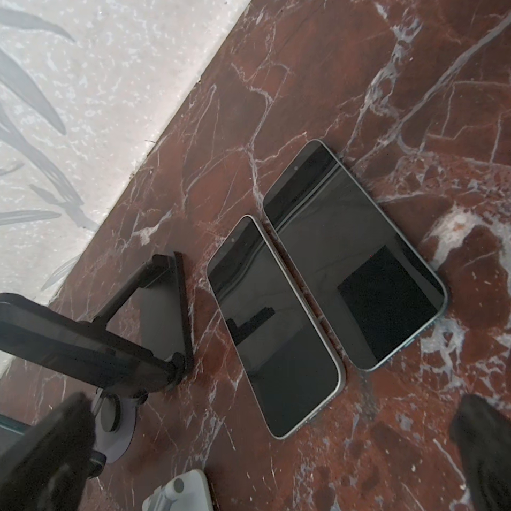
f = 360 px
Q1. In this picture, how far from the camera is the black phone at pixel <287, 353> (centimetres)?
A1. 25.1 centimetres

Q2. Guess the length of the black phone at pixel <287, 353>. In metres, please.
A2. 0.147 metres

